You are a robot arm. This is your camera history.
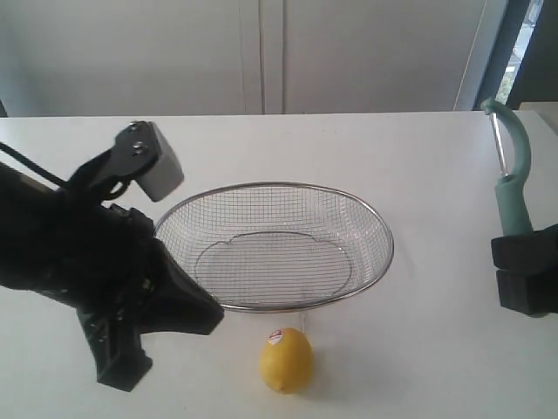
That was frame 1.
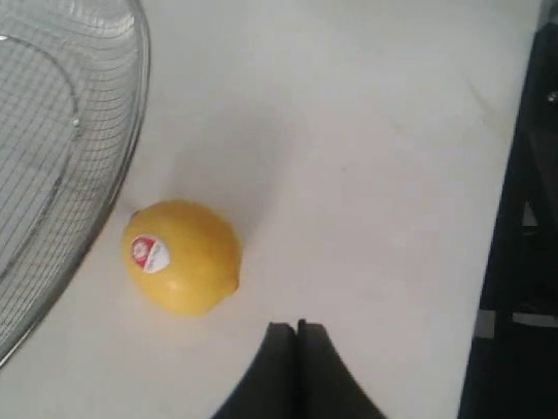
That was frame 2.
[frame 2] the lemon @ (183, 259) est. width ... 0.059 metres
